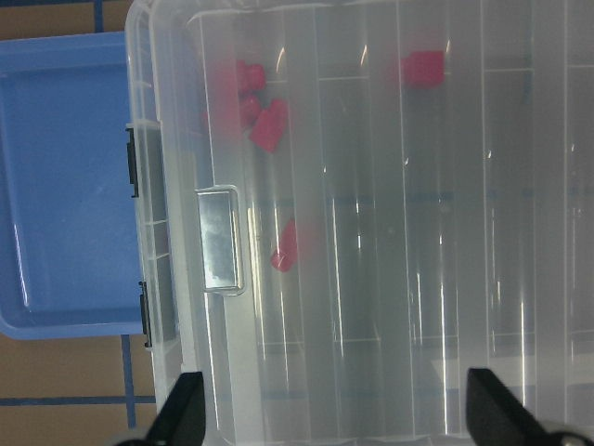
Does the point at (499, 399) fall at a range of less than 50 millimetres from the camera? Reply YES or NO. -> NO
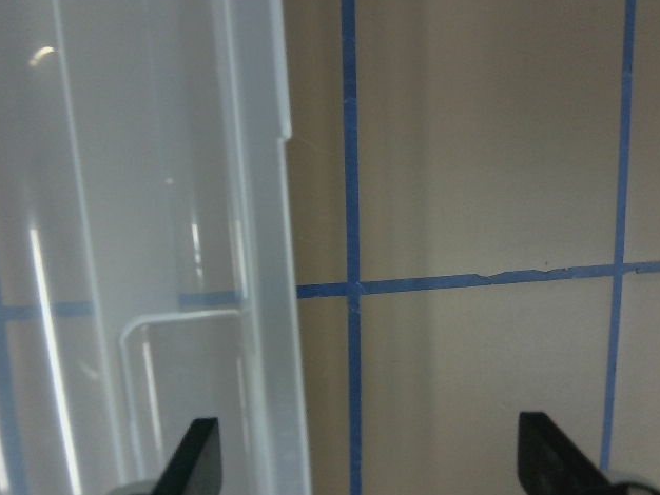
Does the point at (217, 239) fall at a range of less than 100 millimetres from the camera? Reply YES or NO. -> NO
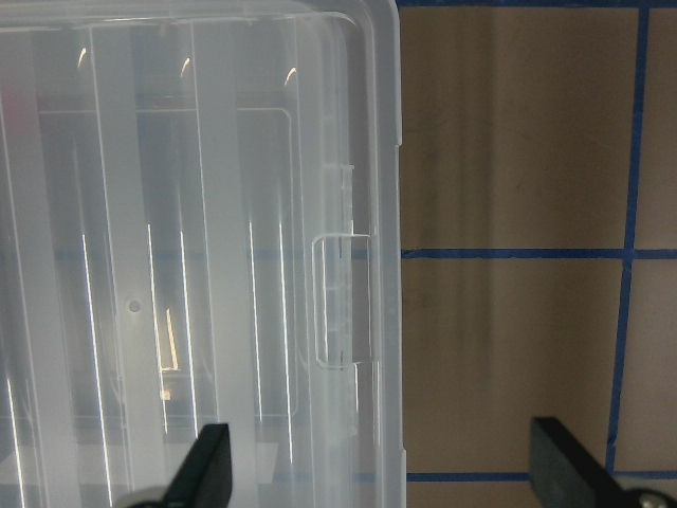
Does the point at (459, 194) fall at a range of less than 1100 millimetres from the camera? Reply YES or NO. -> YES
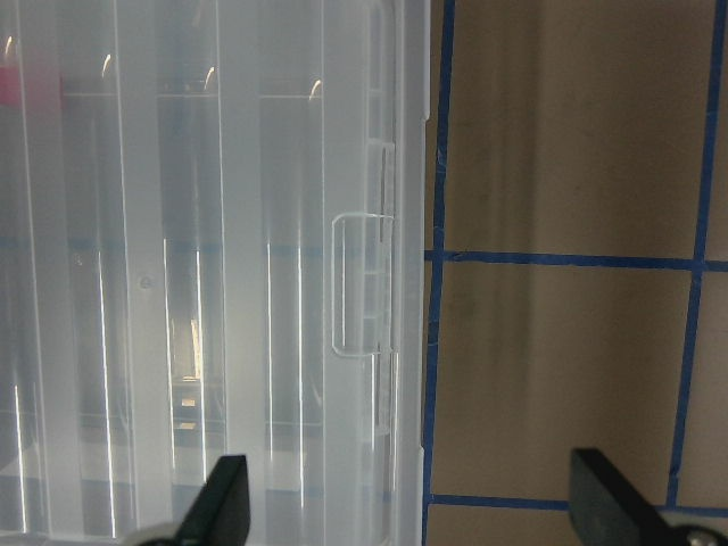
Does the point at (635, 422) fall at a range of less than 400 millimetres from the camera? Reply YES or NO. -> NO
